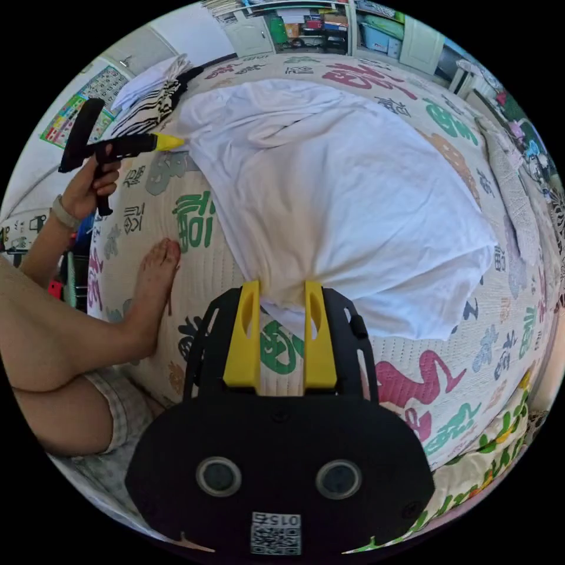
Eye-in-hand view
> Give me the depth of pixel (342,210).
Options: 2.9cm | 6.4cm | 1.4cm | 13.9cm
13.9cm
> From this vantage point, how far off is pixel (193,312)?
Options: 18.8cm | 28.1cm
18.8cm
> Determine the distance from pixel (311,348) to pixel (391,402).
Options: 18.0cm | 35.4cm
18.0cm
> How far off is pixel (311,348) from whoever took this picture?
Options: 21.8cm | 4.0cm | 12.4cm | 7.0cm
7.0cm
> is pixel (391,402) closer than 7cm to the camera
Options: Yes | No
No
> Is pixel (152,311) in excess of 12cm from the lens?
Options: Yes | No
Yes
